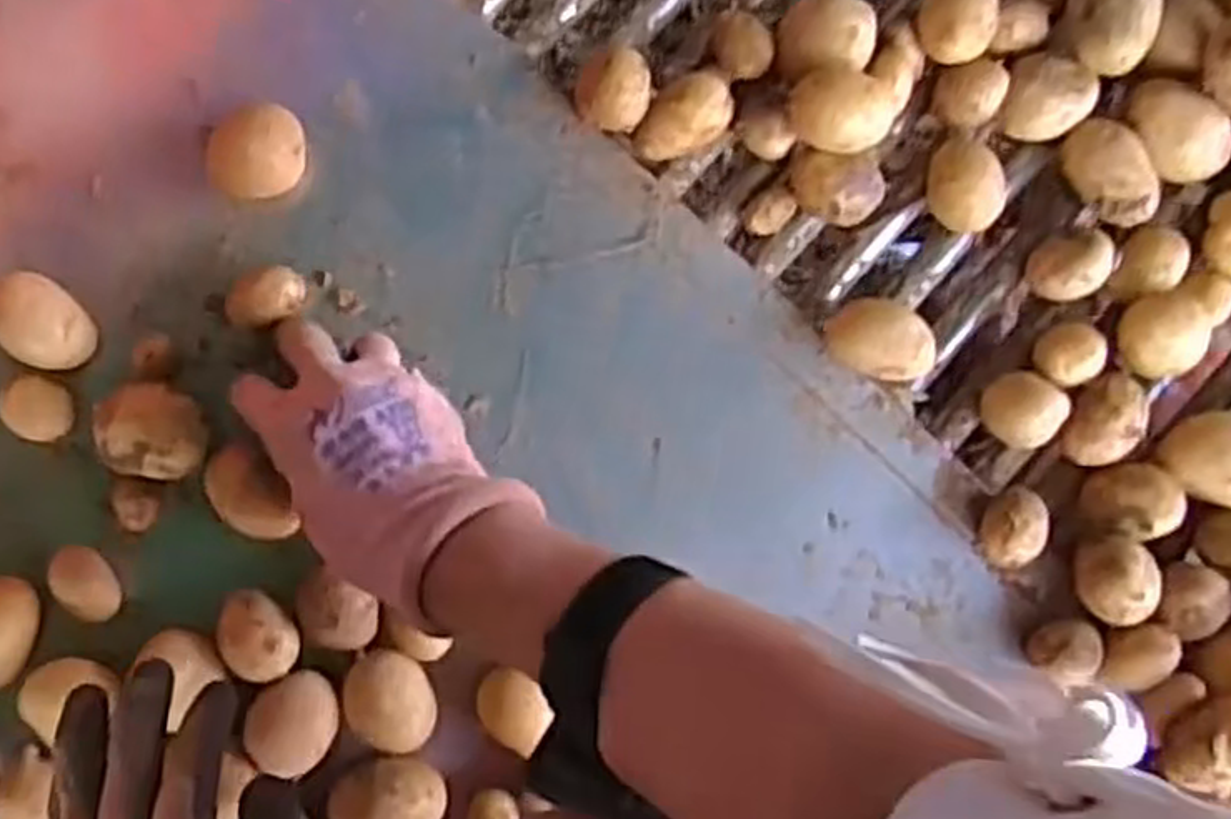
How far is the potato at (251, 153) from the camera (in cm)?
53.2
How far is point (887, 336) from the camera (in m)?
0.540
